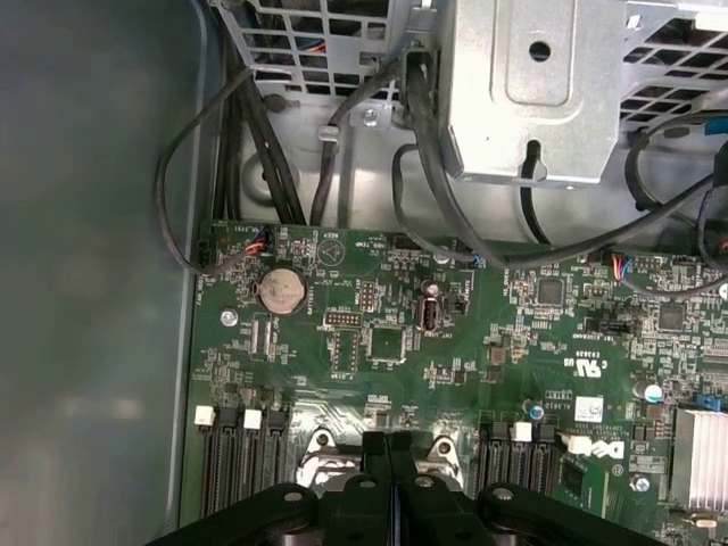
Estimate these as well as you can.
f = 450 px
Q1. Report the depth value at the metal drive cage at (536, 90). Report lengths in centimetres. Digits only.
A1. 12.5

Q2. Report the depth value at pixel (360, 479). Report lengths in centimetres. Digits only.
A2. 11.6

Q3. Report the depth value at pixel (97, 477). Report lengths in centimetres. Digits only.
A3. 13.8

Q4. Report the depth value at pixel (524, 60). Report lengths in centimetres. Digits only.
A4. 12.5

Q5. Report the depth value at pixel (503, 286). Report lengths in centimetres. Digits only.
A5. 20.7

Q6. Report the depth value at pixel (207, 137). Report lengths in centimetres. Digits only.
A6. 20.6

